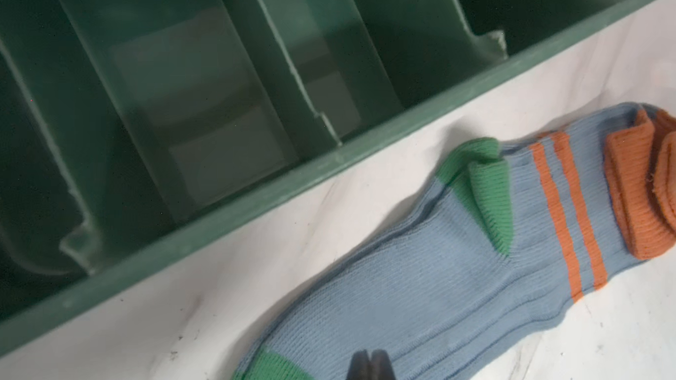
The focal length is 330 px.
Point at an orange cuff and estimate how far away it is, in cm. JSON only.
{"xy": [645, 151], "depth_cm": 19.0}
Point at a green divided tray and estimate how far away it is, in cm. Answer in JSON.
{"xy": [159, 55], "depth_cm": 14.2}
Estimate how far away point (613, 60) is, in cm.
22.4
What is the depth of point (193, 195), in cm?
14.3
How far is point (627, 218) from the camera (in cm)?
19.7
